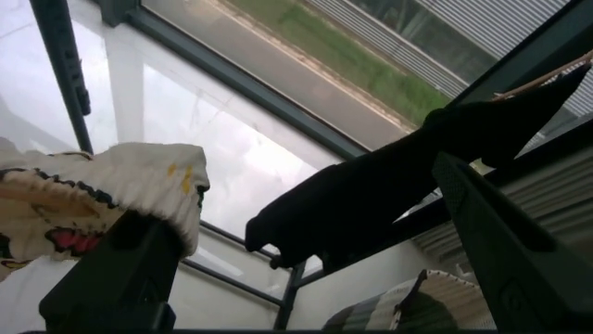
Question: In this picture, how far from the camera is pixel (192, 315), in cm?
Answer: 78.0 centimeters.

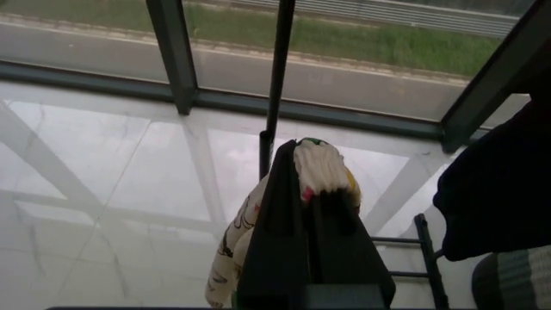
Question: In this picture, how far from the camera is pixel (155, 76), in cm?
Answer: 126.0 centimeters.

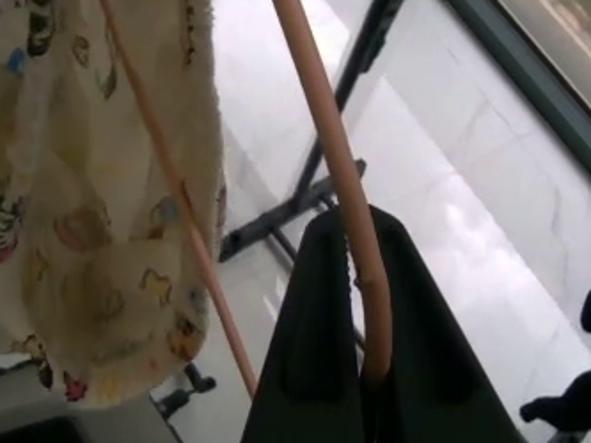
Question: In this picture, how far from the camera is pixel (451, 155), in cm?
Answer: 112.8 centimeters.

